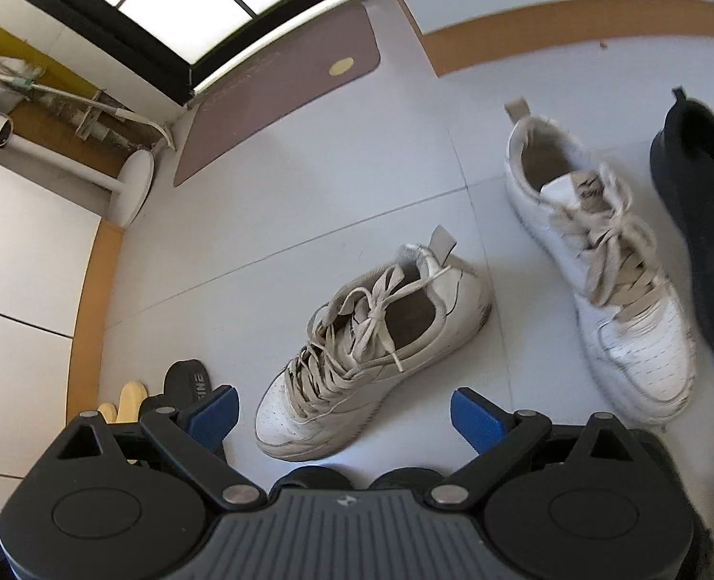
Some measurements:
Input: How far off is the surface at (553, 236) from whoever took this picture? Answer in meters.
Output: 0.222
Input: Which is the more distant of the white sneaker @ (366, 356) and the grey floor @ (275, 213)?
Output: grey floor
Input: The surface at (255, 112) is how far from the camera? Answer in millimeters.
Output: 693
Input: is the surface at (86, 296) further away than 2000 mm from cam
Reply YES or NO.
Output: NO
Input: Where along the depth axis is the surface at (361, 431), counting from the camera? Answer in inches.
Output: 13.8
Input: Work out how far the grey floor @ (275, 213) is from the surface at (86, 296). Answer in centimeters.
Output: 62.5
